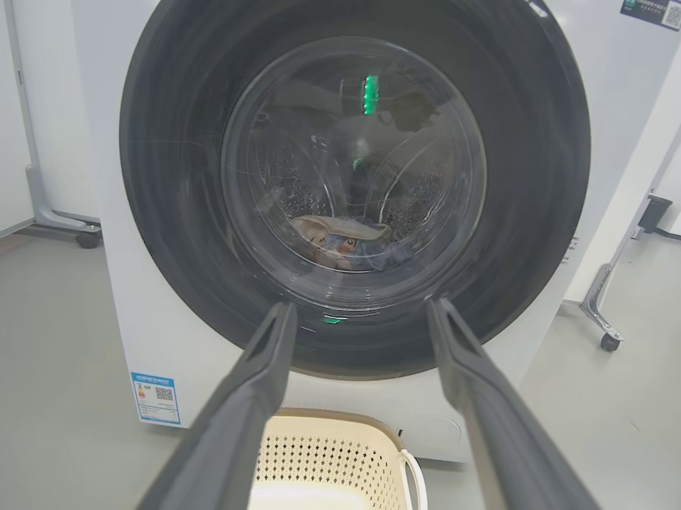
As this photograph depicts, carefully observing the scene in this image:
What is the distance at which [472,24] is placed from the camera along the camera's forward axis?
10.26 inches

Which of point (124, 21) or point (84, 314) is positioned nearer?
point (124, 21)

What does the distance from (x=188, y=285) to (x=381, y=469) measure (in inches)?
13.42

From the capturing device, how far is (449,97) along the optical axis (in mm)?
307

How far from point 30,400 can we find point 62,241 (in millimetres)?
510

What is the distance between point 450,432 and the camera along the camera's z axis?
19.29 inches

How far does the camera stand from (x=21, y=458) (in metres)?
0.465

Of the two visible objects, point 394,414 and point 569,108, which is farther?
point 394,414

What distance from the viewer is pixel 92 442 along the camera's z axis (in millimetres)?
503

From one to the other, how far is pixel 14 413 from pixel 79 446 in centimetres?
12.4

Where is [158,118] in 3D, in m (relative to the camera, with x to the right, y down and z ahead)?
(-0.157, -0.118, 0.297)

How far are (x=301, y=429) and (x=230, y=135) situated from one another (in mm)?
370

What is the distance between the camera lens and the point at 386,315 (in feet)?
1.305

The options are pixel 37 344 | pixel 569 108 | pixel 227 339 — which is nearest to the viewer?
pixel 569 108

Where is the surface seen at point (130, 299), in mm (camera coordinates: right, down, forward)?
(-245, 52, 410)

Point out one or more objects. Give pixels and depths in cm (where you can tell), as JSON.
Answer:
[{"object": "clothes", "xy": [345, 240]}, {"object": "cream basket", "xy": [327, 452], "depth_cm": 46.9}]

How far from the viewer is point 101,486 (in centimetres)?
45.7

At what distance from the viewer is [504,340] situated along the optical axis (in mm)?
396
